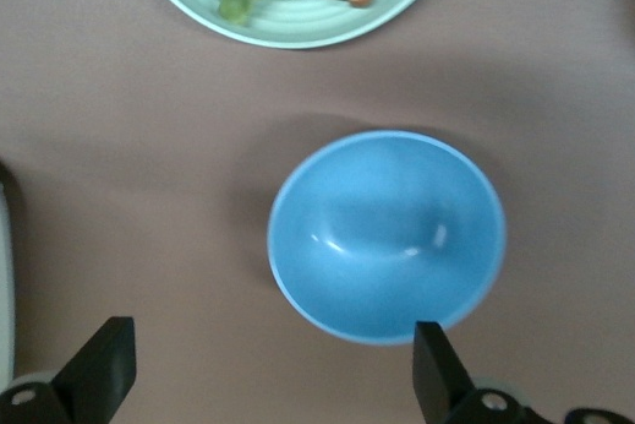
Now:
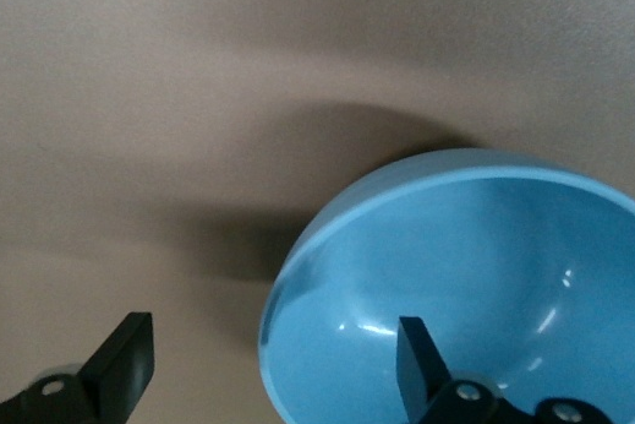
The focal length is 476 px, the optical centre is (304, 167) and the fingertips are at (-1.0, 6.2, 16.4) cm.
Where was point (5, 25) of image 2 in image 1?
[130, 73]
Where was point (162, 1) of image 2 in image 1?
[217, 59]
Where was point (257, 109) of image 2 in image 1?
[267, 119]
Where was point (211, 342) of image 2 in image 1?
[236, 275]
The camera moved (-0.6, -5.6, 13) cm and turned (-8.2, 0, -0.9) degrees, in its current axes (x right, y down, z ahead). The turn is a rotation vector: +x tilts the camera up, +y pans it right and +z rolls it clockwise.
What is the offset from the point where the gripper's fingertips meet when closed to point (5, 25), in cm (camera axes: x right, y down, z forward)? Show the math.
In image 1: (130, 73)
Lens distortion: small
Without the rotation = (130, 73) rotated by (8.2, 0, 0.9) degrees = (125, -3)
Disparity in x = 125 - 5 = 120 px
Pixels from centre = 125 - 304 = -179 px
Depth = (focal length * move right - pixels from centre * move ahead) / disparity = (476 * (-0.6) - (-179) * 13) / 120 = (-285.6 - (-2327)) / 120 = 2041.4 / 120 = 17.0 cm
Right of the camera = (x - centre x) * depth / focal length = (5 - 304) * 17.0 / 476 = -10.7 cm
Down from the camera = (y - centre y) * depth / focal length = (25 - 167) * 17.0 / 476 = -5.1 cm
Offset = (right, down, depth) - fingertips = (-10.7, -5.1, 17.0) - (-1.0, 6.2, 16.4) = (-9.7, -11.3, 0.6) cm
Would closing now pinch that exact spot? no
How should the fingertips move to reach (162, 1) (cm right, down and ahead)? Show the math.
In image 1: (217, 59)
Lens distortion: small
Without the rotation = (217, 59) rotated by (8.2, 0, 0.9) degrees = (215, -17)
Disparity in x = 215 - 162 = 53 px
Pixels from centre = 215 - 304 = -89 px
Depth = (focal length * move right - pixels from centre * move ahead) / disparity = (476 * (-0.6) - (-89) * 13) / 53 = (-285.6 - (-1157)) / 53 = 871.4 / 53 = 16.4 cm
Right of the camera = (x - centre x) * depth / focal length = (162 - 304) * 16.4 / 476 = -4.9 cm
Down from the camera = (y - centre y) * depth / focal length = (1 - 167) * 16.4 / 476 = -5.7 cm
Offset = (right, down, depth) - fingertips = (-4.9, -5.7, 16.4) - (-1.0, 6.2, 16.4) = (-3.9, -11.9, 0.0) cm
Would closing now pinch that exact spot? no
